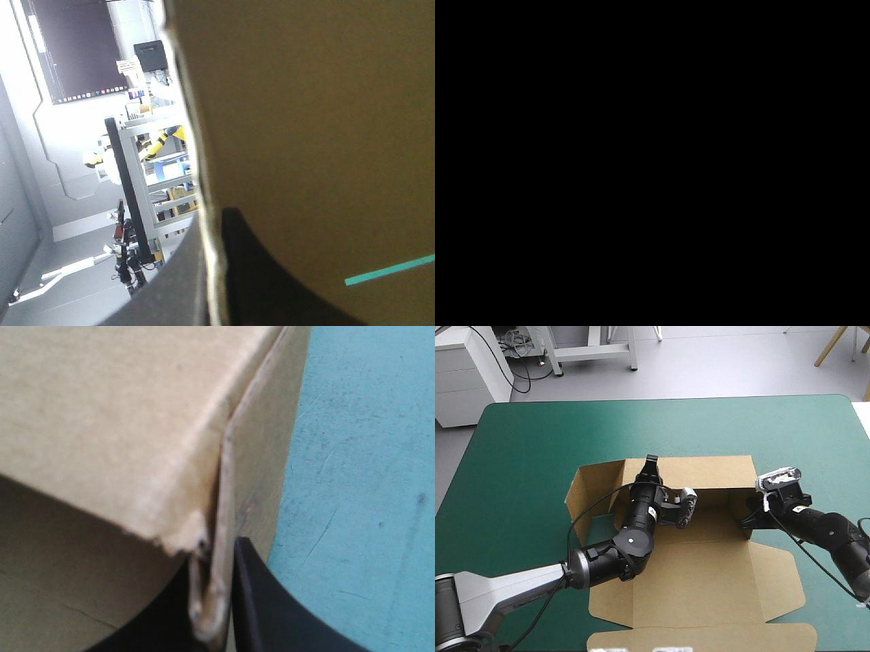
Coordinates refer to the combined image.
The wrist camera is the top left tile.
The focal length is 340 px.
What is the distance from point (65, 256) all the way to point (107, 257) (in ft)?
10.27

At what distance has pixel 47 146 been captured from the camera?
4899mm

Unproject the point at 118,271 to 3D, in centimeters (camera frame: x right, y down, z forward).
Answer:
(-52.8, 68.3, 184.4)

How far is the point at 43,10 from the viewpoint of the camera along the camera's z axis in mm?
4659

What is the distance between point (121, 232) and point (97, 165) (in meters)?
1.38

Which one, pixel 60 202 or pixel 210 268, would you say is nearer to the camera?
pixel 210 268

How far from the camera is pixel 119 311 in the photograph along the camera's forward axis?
0.06 m

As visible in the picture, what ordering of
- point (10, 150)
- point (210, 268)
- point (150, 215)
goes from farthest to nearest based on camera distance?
point (10, 150), point (150, 215), point (210, 268)

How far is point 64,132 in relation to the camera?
494.3cm

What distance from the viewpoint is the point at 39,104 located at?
4804 mm

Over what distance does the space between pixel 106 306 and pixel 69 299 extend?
0.53 meters

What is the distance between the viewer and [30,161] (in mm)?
4873

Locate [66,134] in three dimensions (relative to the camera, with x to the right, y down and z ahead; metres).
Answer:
(-2.176, -0.177, 4.956)

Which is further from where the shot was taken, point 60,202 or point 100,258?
point 60,202

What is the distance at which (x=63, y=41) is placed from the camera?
4.78 m

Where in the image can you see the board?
(312,122)

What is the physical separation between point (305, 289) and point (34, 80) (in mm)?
5430

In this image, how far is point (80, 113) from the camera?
16.324 feet
